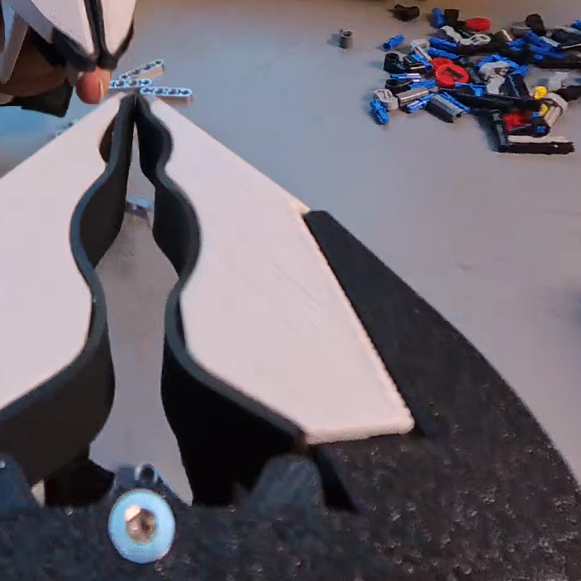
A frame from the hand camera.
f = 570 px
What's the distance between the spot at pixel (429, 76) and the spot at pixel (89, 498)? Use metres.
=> 0.270 m
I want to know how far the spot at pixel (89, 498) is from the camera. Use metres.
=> 0.193 m
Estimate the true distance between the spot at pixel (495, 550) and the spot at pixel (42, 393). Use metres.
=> 0.048 m
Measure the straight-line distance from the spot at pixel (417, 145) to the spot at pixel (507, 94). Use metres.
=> 0.059 m
